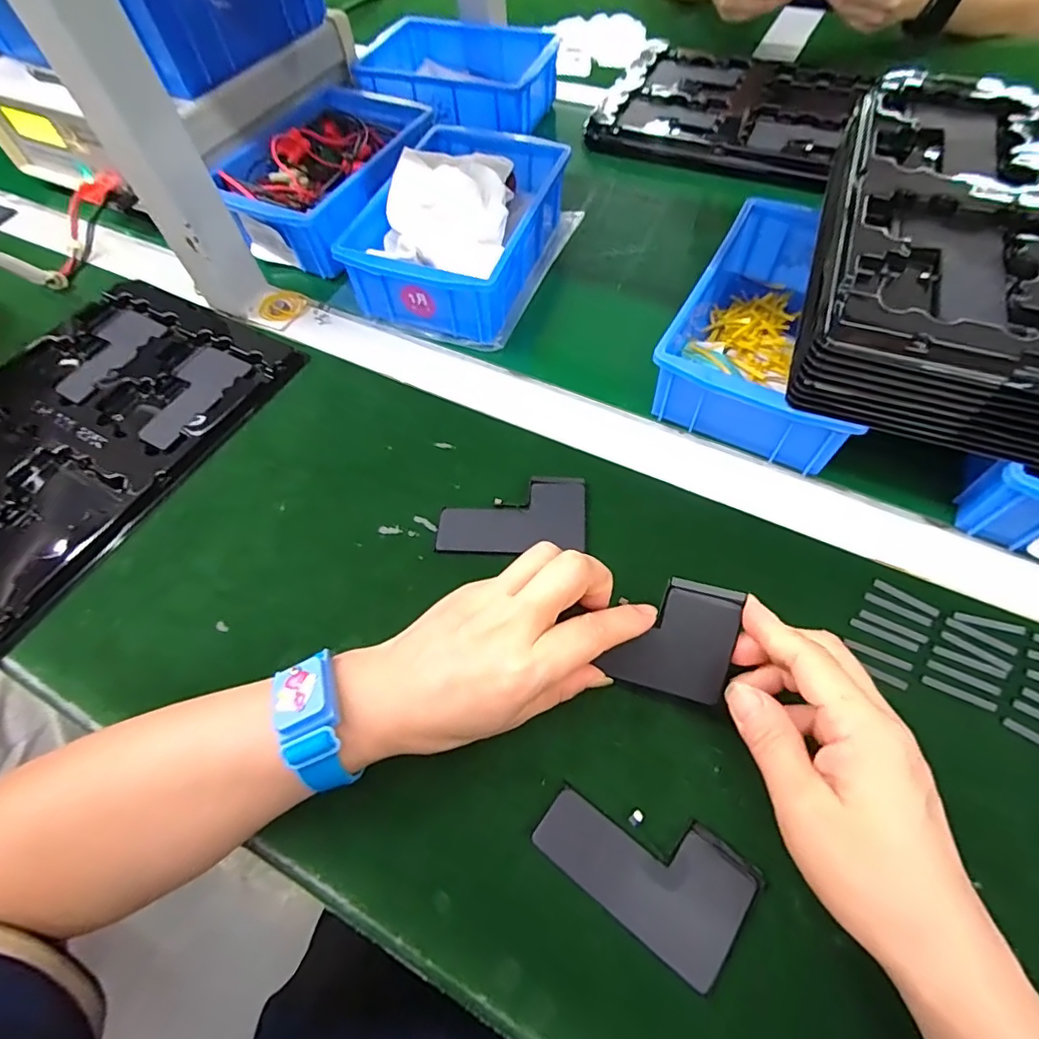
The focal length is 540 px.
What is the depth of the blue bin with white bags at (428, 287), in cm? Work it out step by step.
Endpoints: (476, 129), (422, 334)
Real span ~ 17.8 cm
Apparent span = sqrt((476 - 422)**2 + (334 - 129)**2) = 212 px
Depth = focal length * real span / apparent span = 540 * 17.8 / 212 = 45.3 cm
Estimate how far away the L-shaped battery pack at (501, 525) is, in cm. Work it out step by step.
Endpoints: (438, 520), (586, 515)
Real span ~ 9.9 cm
Apparent span = sqrt((586 - 438)**2 + (520 - 515)**2) = 148 px
Depth = focal length * real span / apparent span = 540 * 9.9 / 148 = 36.1 cm
